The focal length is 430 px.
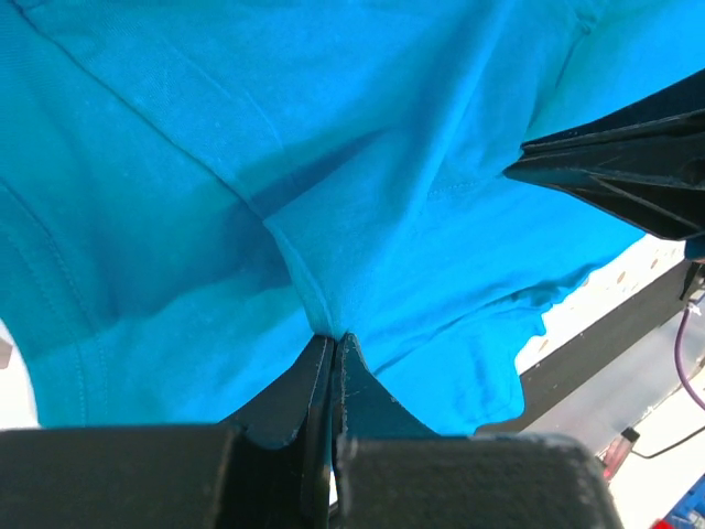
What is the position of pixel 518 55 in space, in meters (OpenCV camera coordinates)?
(0.069, -0.092, 0.184)

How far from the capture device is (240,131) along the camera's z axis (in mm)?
139

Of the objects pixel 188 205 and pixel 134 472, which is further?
pixel 188 205

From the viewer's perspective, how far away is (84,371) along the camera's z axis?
0.150 meters

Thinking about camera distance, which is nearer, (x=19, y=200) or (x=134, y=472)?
(x=134, y=472)

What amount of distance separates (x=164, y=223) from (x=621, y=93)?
0.256m

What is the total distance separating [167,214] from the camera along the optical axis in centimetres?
14.1

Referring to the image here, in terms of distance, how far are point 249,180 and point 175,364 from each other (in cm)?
8.2

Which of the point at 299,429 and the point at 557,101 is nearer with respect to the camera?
the point at 299,429

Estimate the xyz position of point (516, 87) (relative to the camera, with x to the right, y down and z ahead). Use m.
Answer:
(0.070, -0.081, 0.192)

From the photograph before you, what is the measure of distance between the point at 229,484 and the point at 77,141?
0.116m

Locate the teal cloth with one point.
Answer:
[331,331]

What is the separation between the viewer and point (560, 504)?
0.030 metres

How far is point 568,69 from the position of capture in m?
0.212

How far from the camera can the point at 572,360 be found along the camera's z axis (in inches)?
18.05

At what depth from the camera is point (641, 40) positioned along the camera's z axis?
0.234m

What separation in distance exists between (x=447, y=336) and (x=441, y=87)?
16.2 cm

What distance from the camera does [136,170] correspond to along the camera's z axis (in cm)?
12.8
